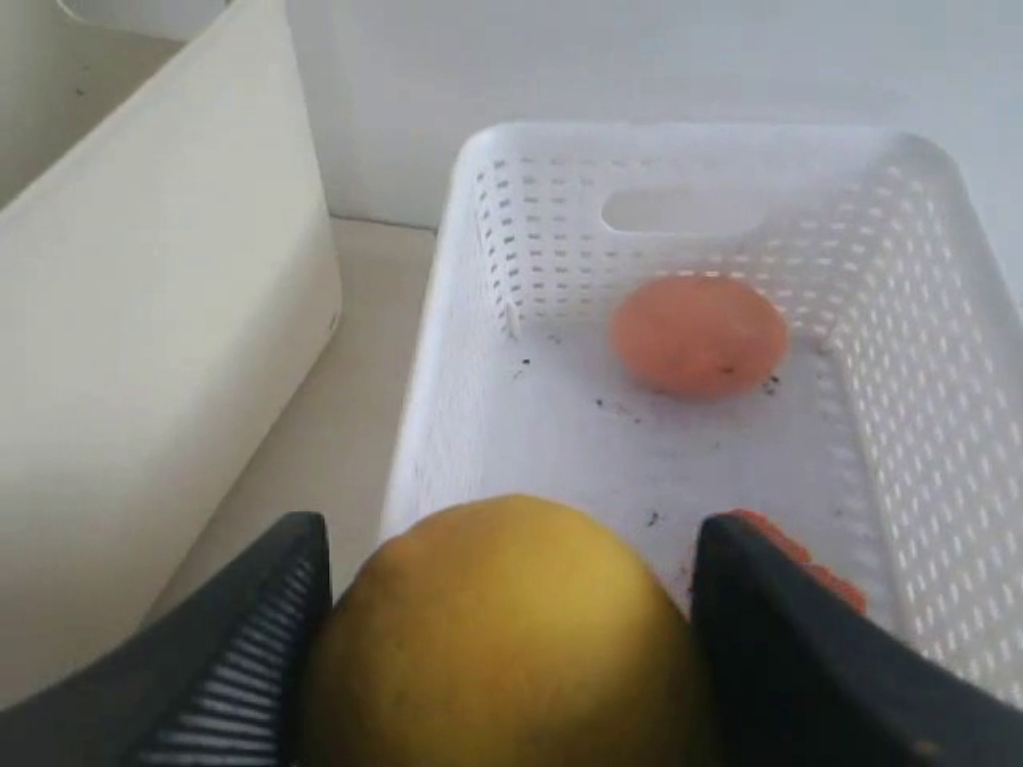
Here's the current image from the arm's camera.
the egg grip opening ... 61 mm
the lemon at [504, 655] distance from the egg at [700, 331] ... 198 mm
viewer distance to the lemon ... 83 mm
